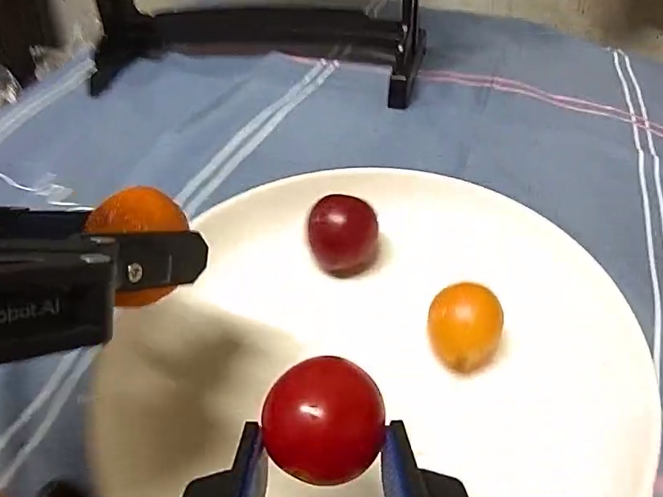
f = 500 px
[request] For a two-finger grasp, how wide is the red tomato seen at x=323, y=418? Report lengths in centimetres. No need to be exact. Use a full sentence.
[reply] Width-wise, the red tomato seen at x=323, y=418 comes in at 3 cm.
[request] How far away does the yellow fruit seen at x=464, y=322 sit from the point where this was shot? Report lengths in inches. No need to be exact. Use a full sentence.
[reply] Along the camera's viewing axis, the yellow fruit seen at x=464, y=322 is 8 in out.
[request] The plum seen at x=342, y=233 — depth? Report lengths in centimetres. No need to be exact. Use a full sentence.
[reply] The camera is separated from the plum seen at x=342, y=233 by 25 cm.
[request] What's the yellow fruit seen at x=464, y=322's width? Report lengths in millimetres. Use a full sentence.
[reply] From the image, the width of the yellow fruit seen at x=464, y=322 is estimated at 35 mm.
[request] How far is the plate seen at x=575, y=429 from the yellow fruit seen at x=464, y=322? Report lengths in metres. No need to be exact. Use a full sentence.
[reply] Going straight from the plate seen at x=575, y=429 to the yellow fruit seen at x=464, y=322 covers 0.07 m.
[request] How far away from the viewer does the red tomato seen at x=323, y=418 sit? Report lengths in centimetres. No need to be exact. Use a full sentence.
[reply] The distance from the camera to the red tomato seen at x=323, y=418 is 11 cm.
